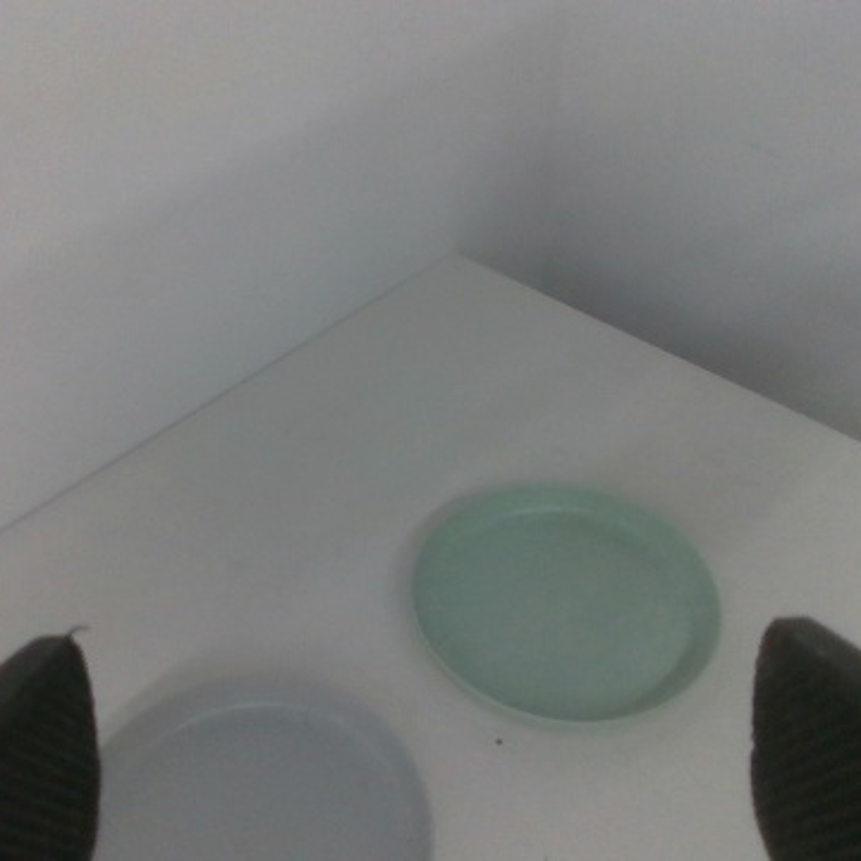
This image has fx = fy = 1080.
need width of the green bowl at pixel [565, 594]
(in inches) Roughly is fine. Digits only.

7

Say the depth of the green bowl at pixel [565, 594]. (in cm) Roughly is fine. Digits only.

67

